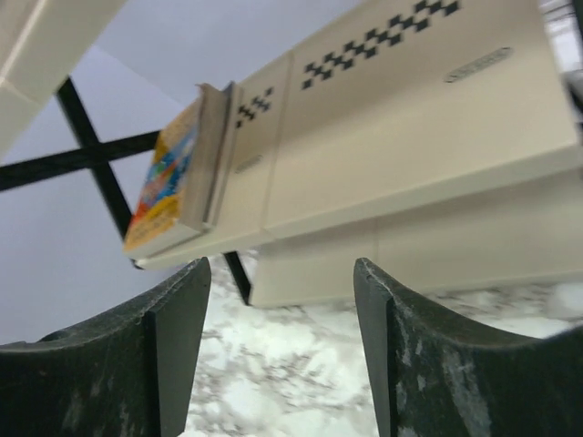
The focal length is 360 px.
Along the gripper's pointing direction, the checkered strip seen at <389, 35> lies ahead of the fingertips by 0.249 m.
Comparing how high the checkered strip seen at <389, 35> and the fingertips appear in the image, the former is higher.
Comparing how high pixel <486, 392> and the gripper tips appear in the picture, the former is lower.
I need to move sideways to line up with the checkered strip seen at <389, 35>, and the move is 0.092 m to the right.
